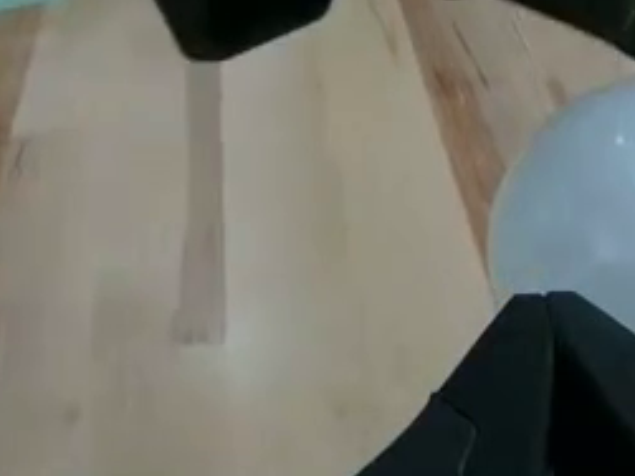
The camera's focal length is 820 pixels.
From where this photo was taken, how far away is pixel x=423, y=127?
About 35.1 centimetres
what is distance of pixel x=446, y=84 to the camera
About 36.9 centimetres
Identify the one closer to the camera: pixel x=294, y=165 or pixel x=406, y=439.
Pixel x=406, y=439
Give the depth of pixel x=132, y=307 relative to the camera.
About 31.0 centimetres
How far does the camera sit from pixel x=211, y=340?
About 29.4 centimetres
